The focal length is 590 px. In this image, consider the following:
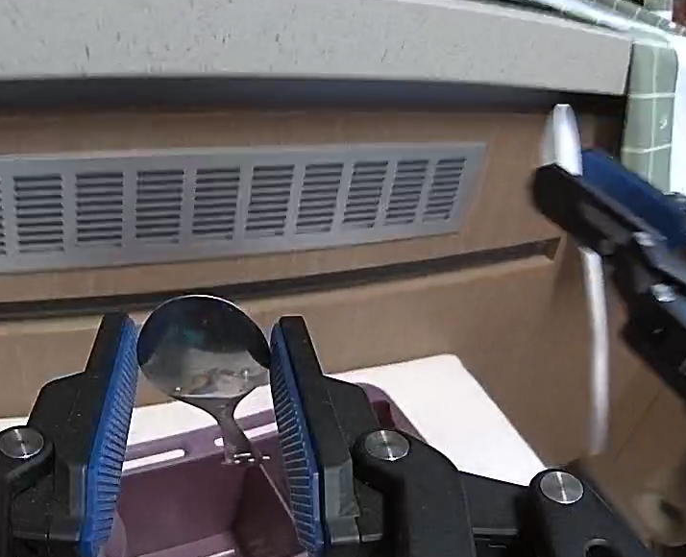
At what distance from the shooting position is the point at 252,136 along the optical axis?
1.171 feet

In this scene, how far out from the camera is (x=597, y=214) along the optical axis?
7.27 inches

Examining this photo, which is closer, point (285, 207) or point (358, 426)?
point (358, 426)

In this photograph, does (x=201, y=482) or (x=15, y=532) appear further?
(x=201, y=482)

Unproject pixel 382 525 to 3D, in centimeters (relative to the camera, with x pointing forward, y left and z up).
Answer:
(7.6, -0.7, -3.4)

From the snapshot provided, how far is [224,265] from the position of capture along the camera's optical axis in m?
0.403

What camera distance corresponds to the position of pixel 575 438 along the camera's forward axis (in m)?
0.954

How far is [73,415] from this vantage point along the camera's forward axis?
0.082 meters

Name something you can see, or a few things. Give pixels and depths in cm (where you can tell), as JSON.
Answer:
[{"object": "metal spoon", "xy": [204, 351]}, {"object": "purple utensil holder", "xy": [189, 526], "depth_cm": 34.1}, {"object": "white table", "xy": [449, 421], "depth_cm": 51.1}, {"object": "white spoon", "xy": [598, 296]}, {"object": "kitchen counter", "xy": [45, 46], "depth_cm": 24.4}]

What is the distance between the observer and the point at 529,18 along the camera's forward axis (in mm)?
379

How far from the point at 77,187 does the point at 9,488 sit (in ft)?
0.953

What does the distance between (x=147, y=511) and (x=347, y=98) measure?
0.283m

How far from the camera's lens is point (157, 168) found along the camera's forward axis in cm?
33.7

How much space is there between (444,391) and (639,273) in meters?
0.388

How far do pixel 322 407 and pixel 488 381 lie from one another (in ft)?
2.003

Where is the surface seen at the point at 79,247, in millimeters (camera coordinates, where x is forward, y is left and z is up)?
(342, 163, 17)

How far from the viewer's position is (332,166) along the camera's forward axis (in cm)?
39.8

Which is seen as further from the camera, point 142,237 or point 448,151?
point 448,151
